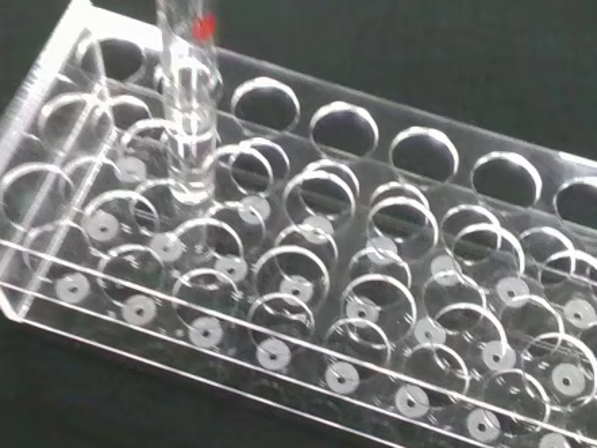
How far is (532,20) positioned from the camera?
0.356 metres

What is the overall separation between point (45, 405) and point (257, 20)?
0.175 m

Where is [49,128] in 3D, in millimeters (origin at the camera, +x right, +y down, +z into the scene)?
(-71, -27, 235)

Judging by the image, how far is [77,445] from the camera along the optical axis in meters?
0.260

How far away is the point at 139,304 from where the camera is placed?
0.274 meters

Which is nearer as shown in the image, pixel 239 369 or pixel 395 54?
pixel 239 369

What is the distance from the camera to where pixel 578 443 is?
268mm

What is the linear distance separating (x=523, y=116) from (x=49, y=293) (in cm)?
19.5

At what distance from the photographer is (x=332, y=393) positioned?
26.8 centimetres

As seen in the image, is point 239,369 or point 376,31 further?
point 376,31

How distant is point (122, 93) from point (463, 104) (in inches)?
5.63

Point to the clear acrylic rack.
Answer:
[381, 350]

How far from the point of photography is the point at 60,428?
262 millimetres

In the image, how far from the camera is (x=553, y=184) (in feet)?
0.781

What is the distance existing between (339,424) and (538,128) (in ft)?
0.476

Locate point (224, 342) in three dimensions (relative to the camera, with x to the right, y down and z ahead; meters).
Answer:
(-0.025, 0.040, 0.274)

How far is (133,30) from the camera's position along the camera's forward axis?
246mm

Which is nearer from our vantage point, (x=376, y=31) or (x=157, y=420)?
(x=157, y=420)
